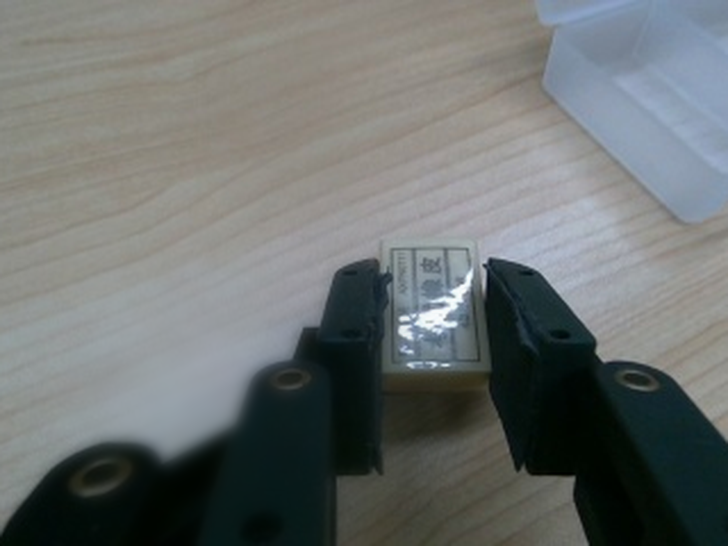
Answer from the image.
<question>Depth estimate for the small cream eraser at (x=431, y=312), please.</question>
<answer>9.6 centimeters.</answer>
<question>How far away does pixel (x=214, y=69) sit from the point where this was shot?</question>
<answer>17.6 centimeters.</answer>
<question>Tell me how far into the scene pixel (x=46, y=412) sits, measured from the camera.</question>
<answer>11.4 centimeters.</answer>
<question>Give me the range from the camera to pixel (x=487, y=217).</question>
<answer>13.8 centimeters.</answer>
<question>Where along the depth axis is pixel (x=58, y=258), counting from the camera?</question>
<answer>13.6 centimeters.</answer>
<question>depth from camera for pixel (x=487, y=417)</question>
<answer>10.0 centimeters.</answer>
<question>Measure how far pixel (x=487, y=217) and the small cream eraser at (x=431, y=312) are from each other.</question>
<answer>5.3 centimeters.</answer>
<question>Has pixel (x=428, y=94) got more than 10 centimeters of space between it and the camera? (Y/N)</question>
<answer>Y.</answer>
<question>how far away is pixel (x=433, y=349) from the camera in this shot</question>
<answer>9.2 centimeters.</answer>
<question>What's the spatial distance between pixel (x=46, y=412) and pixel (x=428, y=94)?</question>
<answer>14.1 centimeters.</answer>
